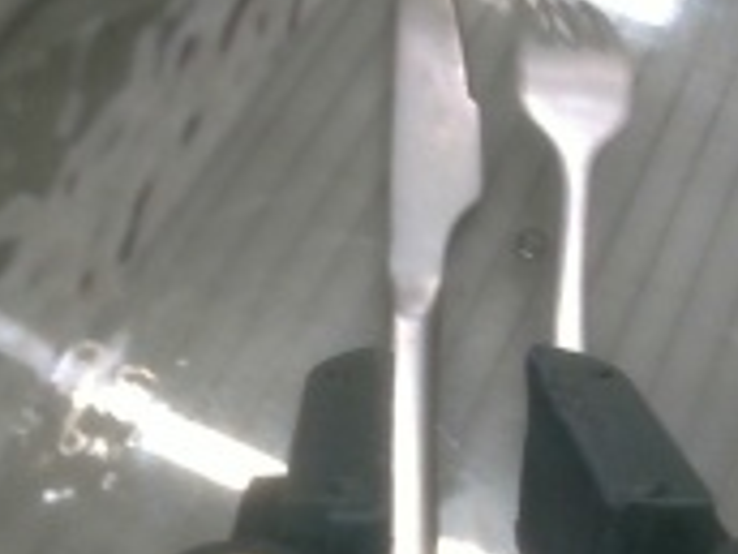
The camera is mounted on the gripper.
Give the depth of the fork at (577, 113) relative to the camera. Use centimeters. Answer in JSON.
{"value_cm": 22.7}
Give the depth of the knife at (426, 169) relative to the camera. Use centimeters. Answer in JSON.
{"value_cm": 21.0}
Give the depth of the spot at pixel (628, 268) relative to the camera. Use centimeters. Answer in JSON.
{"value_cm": 20.8}
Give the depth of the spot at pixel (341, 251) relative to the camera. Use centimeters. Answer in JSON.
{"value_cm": 20.5}
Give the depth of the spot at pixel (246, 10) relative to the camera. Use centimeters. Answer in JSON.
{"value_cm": 19.9}
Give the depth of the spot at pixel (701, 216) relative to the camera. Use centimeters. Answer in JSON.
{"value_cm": 21.5}
